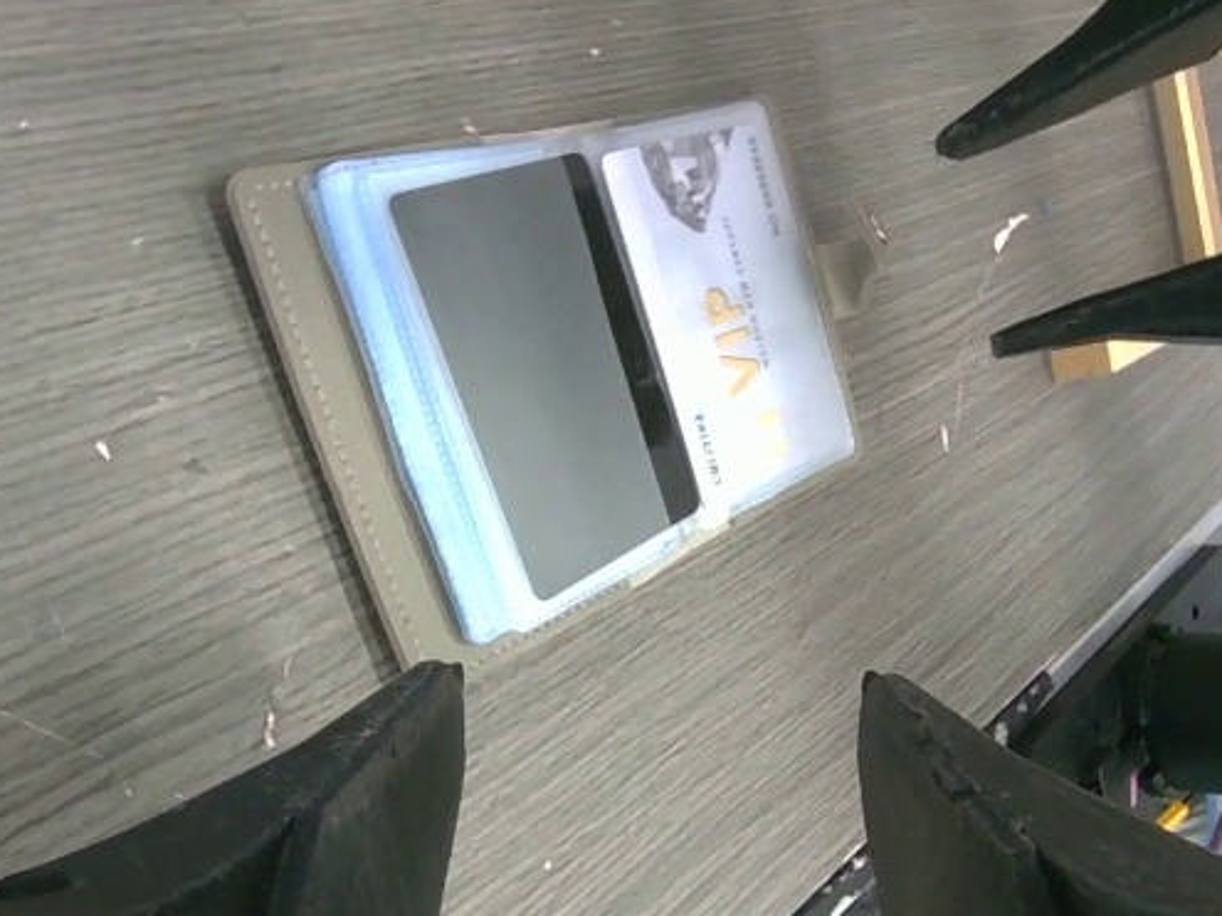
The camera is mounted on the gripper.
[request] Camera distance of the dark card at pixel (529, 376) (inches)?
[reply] Approximately 8.8 in.
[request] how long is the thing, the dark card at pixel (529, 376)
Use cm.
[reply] Approximately 8.5 cm.
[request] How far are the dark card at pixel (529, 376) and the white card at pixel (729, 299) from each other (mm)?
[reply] Approximately 64 mm.
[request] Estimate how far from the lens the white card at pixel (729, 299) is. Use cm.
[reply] Approximately 26.2 cm.
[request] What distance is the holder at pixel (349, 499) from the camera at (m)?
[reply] Approximately 0.203 m.
